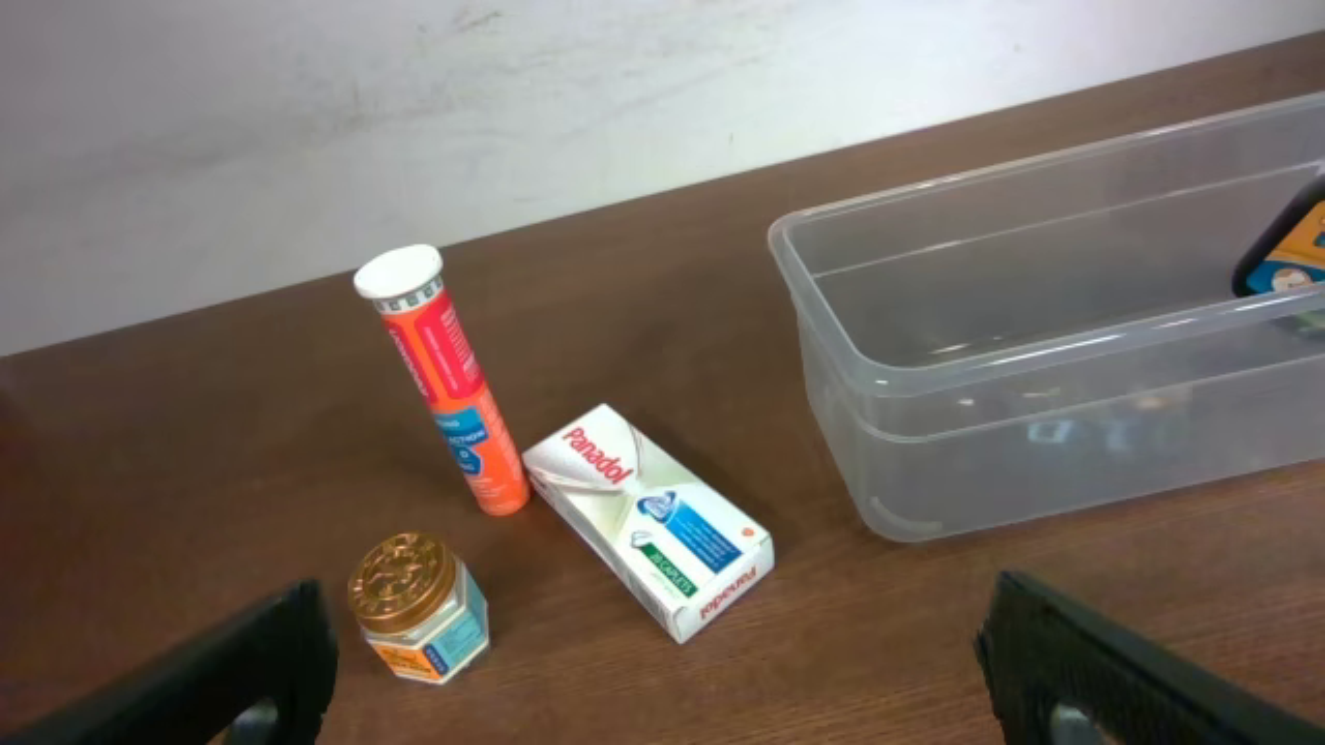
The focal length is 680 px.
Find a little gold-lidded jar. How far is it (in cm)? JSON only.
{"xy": [417, 599], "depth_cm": 24.3}
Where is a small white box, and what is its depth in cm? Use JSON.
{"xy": [684, 547], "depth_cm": 26.7}
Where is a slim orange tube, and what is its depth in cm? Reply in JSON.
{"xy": [398, 280], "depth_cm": 25.5}
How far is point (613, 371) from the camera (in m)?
0.409
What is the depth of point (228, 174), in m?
0.561
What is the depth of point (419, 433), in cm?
39.5
